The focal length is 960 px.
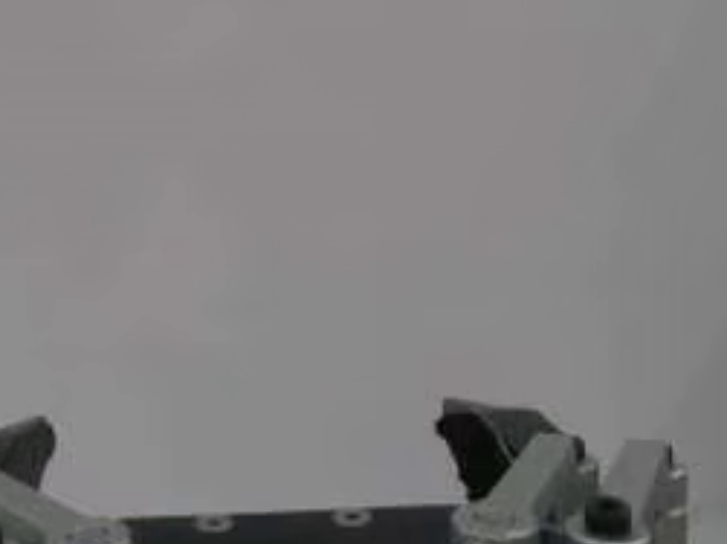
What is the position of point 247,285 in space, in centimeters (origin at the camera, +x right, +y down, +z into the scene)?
(-6.9, 0.7, 55.6)

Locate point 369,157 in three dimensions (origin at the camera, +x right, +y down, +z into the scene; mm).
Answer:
(1, -65, 543)

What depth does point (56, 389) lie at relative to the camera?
0.563 m

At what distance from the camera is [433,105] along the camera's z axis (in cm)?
53.8

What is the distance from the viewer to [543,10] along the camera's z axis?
1.737 feet

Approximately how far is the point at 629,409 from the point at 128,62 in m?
0.352

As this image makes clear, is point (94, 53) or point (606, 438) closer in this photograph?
point (94, 53)

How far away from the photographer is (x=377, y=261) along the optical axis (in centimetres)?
55.9

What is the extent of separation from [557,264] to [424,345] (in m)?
0.088

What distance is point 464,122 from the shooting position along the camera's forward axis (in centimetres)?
54.2

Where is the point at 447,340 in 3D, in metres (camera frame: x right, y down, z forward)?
(0.046, 0.039, 0.574)

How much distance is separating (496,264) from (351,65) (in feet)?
0.462

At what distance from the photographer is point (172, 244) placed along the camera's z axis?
21.50 inches

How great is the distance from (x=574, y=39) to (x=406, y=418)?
0.236 m

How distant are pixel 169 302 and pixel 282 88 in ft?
0.464

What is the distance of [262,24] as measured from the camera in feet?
1.702

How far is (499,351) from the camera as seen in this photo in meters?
0.579

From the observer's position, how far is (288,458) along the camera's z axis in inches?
23.10

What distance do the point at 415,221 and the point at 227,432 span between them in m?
0.170
